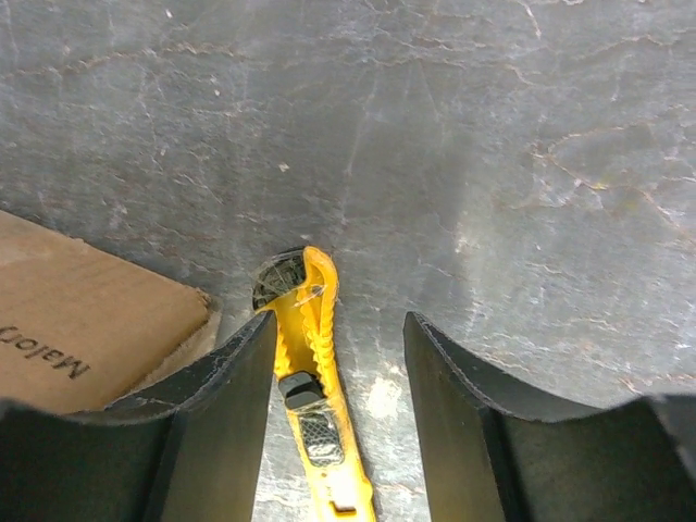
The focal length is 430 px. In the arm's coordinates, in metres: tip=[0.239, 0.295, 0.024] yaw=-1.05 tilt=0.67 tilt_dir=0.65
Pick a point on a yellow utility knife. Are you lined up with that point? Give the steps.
Yellow utility knife: pixel (296, 287)
Spot straight below the gripper: (344, 310)
Gap right in the image ≈ -0.016 m
Gap up in the image ≈ 0.012 m
Image right, in the arm's axes = (cos(yaw), sin(yaw)) = (cos(-1.05), sin(-1.05)) = (0.498, -0.867)
Image up, in the arm's axes = (-sin(yaw), cos(yaw)) = (0.867, 0.498)
Move = gap right × image right + gap up × image up = -0.016 × (0.498, -0.867) + 0.012 × (0.867, 0.498) = (0.002, 0.020) m
New position = tip + move = (0.239, 0.295) + (0.002, 0.020) = (0.241, 0.315) m
Length of the move = √(0.002² + 0.020²) = 0.02010 m
Lined up (within 0.02 m)? 0.02010 ≥ 0.02, so no
